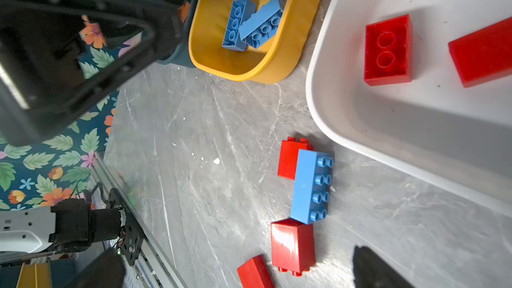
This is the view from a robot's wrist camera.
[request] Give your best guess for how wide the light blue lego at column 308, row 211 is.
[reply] 34 mm
